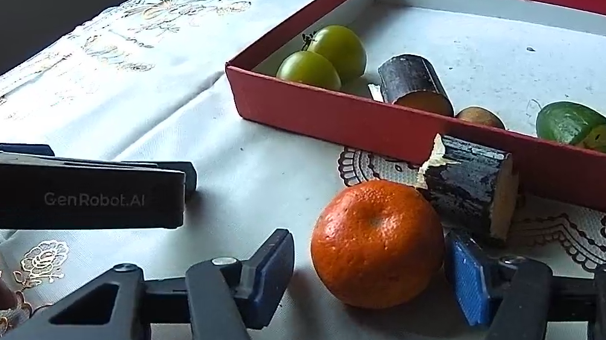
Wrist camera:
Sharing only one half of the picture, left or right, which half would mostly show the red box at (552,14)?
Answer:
right
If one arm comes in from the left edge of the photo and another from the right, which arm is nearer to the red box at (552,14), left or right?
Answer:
right
